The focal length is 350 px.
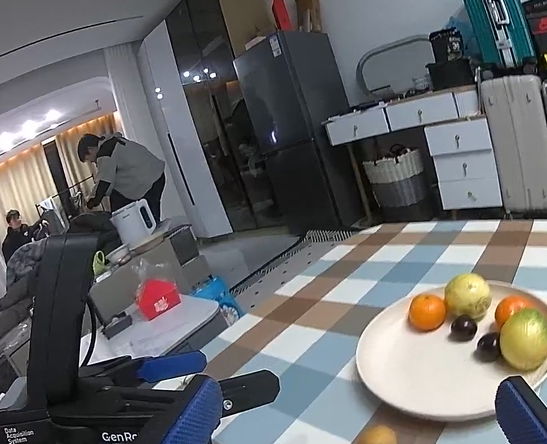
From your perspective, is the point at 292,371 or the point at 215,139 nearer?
the point at 292,371

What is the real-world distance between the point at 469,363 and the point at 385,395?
3.73 inches

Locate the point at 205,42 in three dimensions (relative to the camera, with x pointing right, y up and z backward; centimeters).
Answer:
(-69.7, 164.1, -282.2)

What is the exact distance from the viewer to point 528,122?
141.4 centimetres

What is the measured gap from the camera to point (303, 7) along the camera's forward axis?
2.40 m

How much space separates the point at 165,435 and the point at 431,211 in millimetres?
2450

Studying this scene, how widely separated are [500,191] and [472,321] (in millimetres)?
1812

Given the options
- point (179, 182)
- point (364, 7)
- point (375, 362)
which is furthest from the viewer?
point (179, 182)

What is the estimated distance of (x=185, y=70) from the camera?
3.11 m

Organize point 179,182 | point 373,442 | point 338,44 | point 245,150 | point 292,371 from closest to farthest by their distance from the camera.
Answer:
point 373,442, point 292,371, point 338,44, point 245,150, point 179,182

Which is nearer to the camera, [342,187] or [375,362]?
[375,362]

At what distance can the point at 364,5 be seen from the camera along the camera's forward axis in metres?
2.19

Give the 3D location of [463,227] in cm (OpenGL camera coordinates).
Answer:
(36.4, -0.1, -59.6)

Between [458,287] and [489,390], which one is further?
[458,287]

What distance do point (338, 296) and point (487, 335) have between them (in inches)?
10.80

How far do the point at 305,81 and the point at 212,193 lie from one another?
162.1 centimetres

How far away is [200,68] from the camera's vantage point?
2993mm

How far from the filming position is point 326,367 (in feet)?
1.18

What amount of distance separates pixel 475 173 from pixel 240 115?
197.2 centimetres

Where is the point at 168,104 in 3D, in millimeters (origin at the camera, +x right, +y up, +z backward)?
(-1159, 1267, -3436)

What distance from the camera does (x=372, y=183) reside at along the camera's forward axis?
234.8 cm

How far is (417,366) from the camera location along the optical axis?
294mm

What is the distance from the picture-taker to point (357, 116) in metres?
2.22
